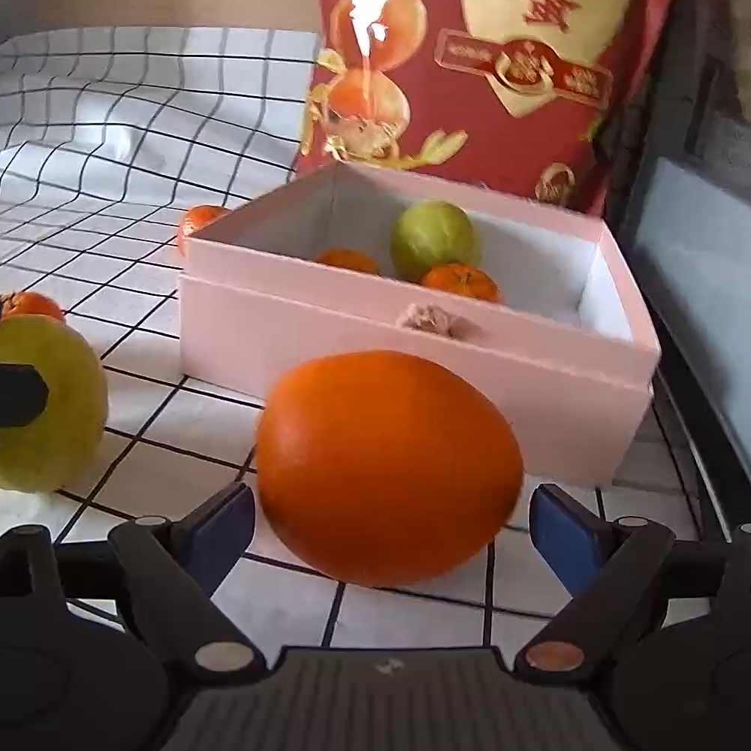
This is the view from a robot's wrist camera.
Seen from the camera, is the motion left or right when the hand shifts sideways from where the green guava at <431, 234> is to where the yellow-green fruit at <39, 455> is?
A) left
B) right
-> A
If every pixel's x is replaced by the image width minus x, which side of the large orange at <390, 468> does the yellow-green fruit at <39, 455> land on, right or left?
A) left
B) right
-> B
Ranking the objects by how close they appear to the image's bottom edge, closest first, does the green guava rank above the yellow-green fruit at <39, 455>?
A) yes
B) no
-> B
